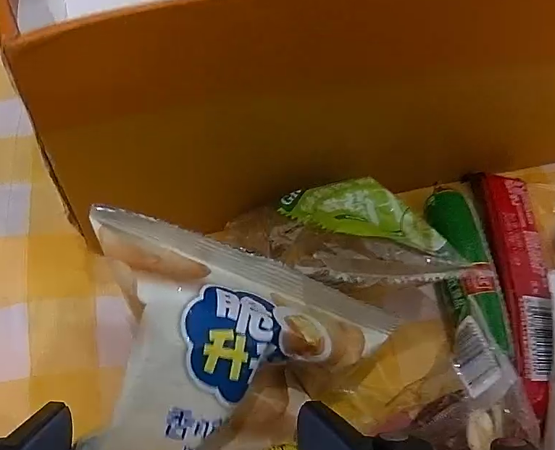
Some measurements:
In this image, the depth of the surface at x=343, y=173 is roughly 21cm.
The distance of the surface at x=136, y=195 from the surface at x=343, y=173 is about 8cm.
Comparing the surface at x=213, y=335 and the surface at x=330, y=259, the more distant object is the surface at x=330, y=259.
Measured from the camera, the surface at x=512, y=241 sits behind the surface at x=136, y=195 by 3cm.
The straight-line distance between the surface at x=330, y=259 and the surface at x=501, y=142 is 11cm.
The distance between the lens and the surface at x=85, y=446 is 13cm.
